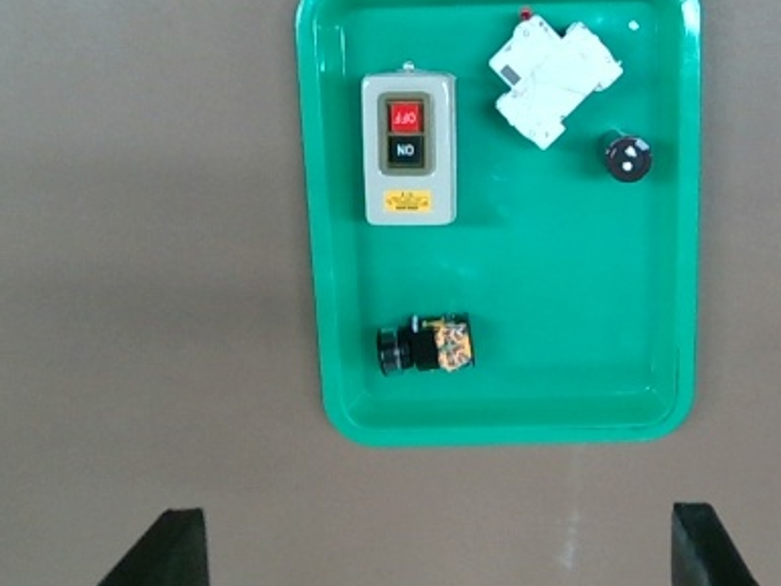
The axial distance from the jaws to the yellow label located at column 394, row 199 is 35.0 centimeters.
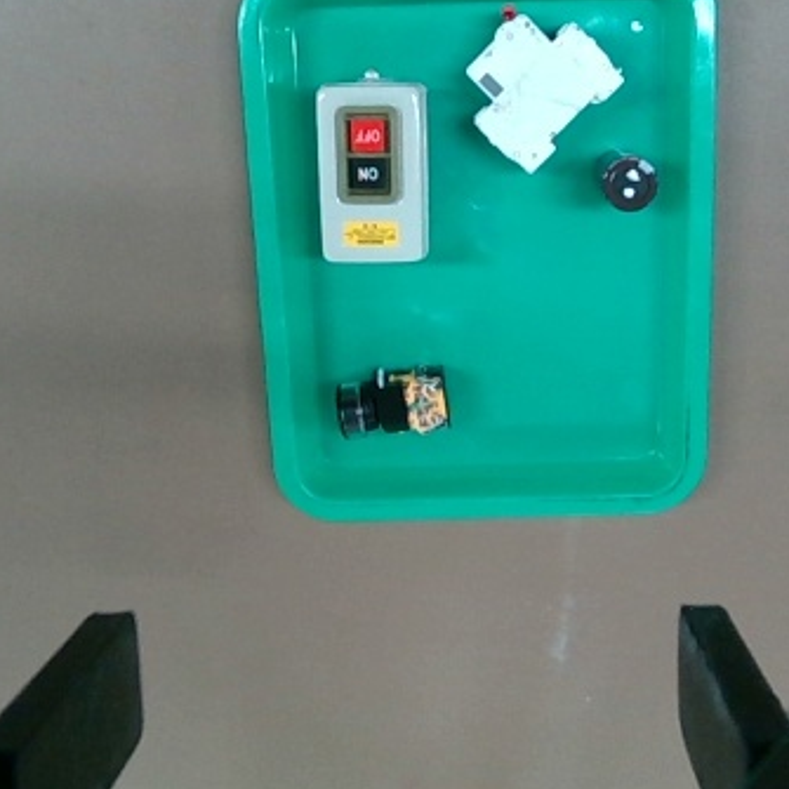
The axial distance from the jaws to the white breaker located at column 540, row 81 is 35.1 centimeters.
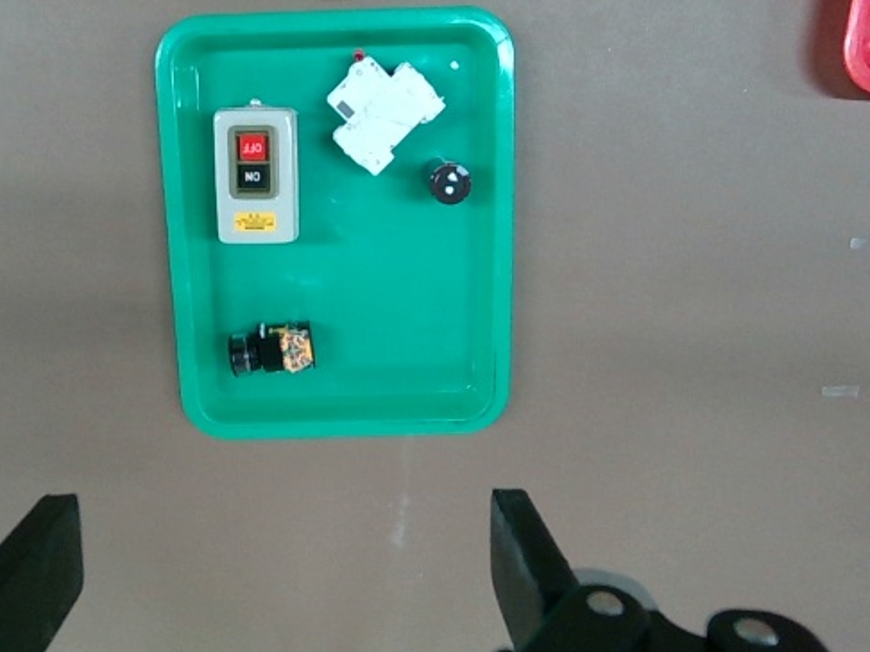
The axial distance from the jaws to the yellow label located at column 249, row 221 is 34.8 centimeters.
